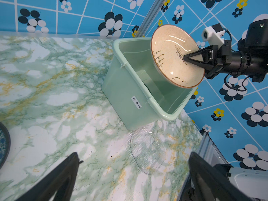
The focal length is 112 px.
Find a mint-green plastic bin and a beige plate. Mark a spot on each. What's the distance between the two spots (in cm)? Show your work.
Mint-green plastic bin: at (132, 73), depth: about 28.0 cm
Beige plate: at (174, 57), depth: about 32.2 cm
Gap in the image plane: about 12.9 cm
Depth gap = 32.2 - 28.0 = 4.2 cm
Straight-line distance = sqrt(gap in the image plane^2 + depth gap^2) = sqrt(12.9^2 + 4.2^2) = 13.6 cm
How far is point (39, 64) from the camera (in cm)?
35.7
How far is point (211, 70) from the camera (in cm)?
30.9
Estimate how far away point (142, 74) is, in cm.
62.4
